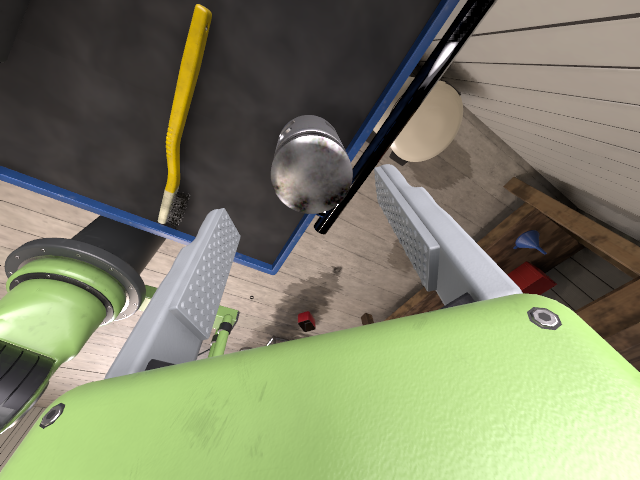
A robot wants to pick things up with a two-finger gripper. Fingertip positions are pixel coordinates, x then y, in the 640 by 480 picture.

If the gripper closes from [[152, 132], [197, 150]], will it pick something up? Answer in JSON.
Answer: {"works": true}

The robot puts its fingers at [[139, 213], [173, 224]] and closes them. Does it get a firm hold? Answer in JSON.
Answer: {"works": false, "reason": "slips"}

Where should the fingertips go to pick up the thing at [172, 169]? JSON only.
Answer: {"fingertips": [[157, 127], [195, 142]]}

